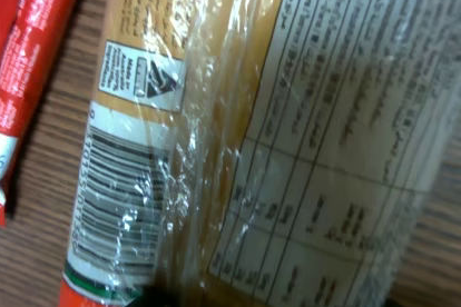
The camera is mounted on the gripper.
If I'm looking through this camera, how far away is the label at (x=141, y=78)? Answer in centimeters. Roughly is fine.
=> Somewhere near 8 cm.
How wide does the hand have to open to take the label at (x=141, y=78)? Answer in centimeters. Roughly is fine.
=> About 1 cm, judging by the image.
